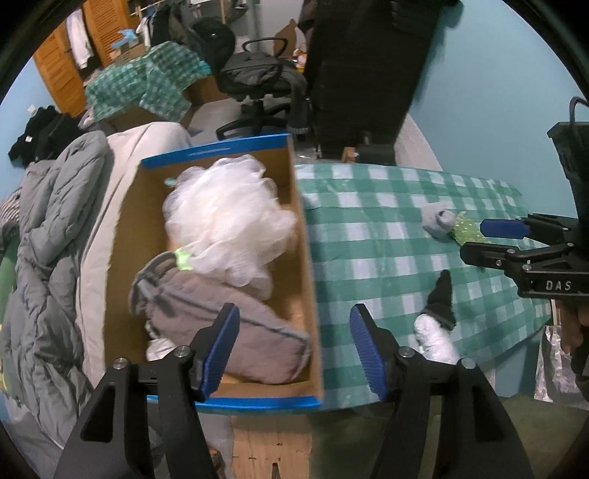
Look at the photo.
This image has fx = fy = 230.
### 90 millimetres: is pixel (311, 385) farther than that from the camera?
Yes

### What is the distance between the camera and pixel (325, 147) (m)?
1.250 metres

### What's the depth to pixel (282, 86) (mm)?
924 millimetres

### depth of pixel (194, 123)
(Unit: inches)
59.7 inches

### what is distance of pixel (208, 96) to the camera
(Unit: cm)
157.7 centimetres

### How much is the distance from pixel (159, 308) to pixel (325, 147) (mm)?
1283 millimetres

